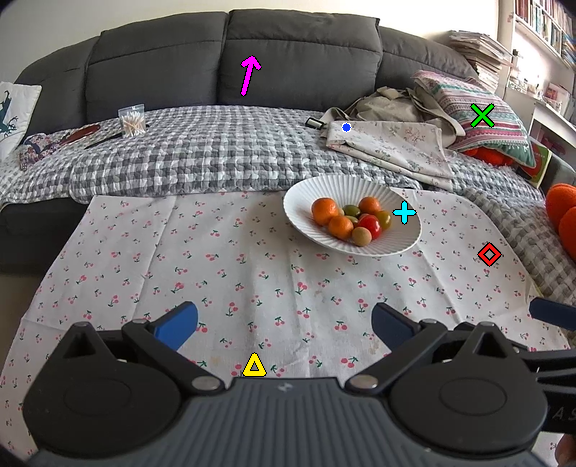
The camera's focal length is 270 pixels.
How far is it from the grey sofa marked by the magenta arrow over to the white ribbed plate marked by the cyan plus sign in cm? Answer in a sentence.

My estimate is 78.4 cm.

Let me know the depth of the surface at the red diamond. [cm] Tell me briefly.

Somewhere near 36.7 cm.

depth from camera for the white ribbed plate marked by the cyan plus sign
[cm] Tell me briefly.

41.2 cm or so.

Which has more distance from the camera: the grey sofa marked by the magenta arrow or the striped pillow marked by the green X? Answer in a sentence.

That's the grey sofa.

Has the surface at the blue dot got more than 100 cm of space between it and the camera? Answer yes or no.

no

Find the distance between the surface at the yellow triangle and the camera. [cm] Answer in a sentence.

The depth is 24.4 cm.

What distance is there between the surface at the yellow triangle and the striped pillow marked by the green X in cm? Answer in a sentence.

I get 84.8 cm.

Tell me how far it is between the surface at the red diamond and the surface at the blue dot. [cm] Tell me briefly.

Roughly 47.8 cm.

